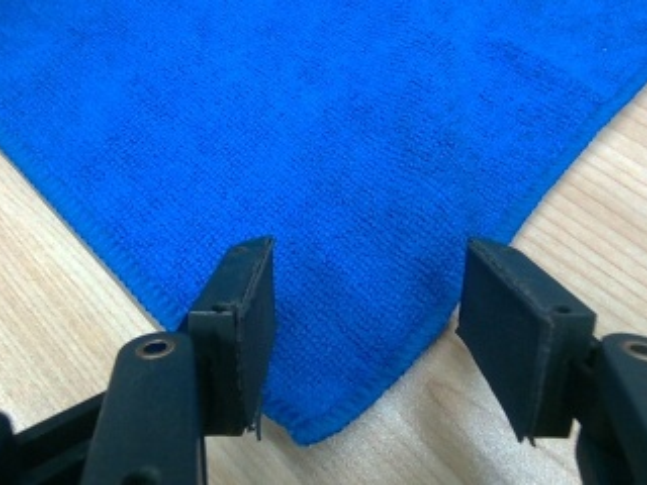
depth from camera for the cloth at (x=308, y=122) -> 14.5 centimetres.
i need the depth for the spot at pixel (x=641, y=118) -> 14.8 centimetres.
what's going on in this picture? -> a black two-fingered gripper is held over the corner of a blue cloth lying on a light wood-grain surface.
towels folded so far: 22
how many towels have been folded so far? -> 22 towels
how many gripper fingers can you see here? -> two gripper fingers
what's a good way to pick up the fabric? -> pinch it near the corner between the fingers and lift it gently.
